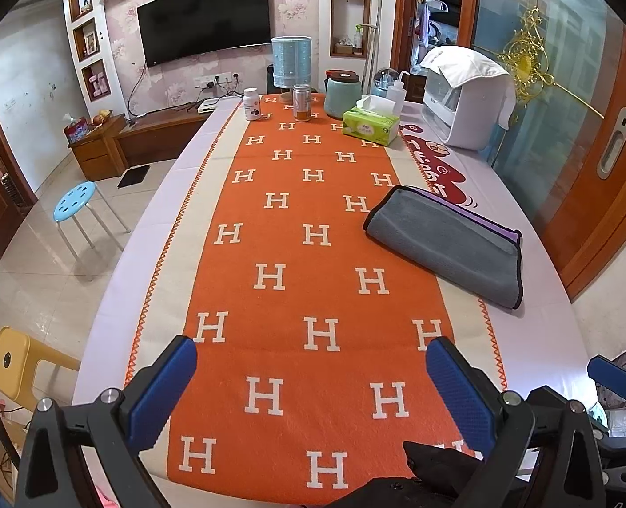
Tell me the distance between the camera and the point at column 155, row 319. (in centimetres) No need to be exact. -> 34cm
Locate an orange runner and estimate the distance from the camera (centimetres). -> column 310, row 280, 39cm
Length of the straight line joining the point at column 173, row 71 and the white appliance at column 465, row 97 (centimetres)? No need to be exact. -> 230cm
What's the straight distance from the point at column 127, row 141 over to the point at column 245, row 130 (centimetres)? No need to be exact. -> 192cm
Find the grey towel. Give the pixel, then the depth in centimetres. -> column 448, row 240, 43cm
